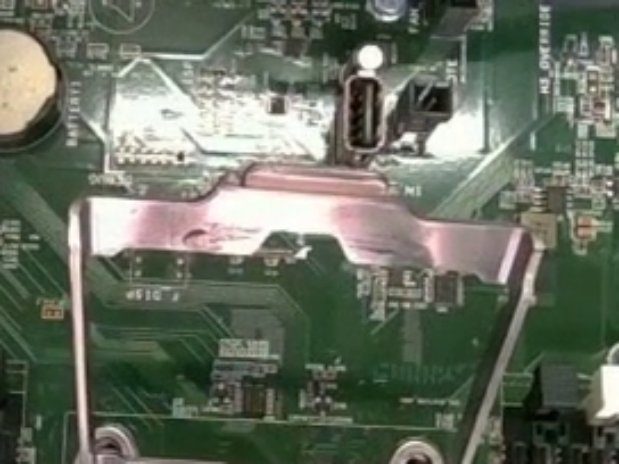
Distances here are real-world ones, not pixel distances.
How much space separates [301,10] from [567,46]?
51 mm

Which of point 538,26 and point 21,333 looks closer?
point 21,333

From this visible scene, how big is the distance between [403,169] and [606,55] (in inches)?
1.80

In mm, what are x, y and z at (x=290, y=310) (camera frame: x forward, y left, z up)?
(166, 4, -14)

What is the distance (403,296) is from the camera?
6.66 inches

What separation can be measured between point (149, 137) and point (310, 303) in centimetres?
4.3

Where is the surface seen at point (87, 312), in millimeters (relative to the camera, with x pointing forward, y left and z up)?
(161, 40, -15)

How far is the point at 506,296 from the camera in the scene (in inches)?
6.63

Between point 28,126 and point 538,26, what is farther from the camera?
point 538,26

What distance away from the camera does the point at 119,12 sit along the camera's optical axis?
0.174 m

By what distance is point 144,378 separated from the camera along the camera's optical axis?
0.525 ft

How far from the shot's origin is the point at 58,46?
170 mm

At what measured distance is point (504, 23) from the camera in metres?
0.183

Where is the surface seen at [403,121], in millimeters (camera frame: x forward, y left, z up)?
(172, -17, 20)

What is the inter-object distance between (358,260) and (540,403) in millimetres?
40

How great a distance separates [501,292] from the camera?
17.1cm

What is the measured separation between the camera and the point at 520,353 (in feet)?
0.554

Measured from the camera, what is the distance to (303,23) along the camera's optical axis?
0.584 ft

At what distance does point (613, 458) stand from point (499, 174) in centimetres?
5.6
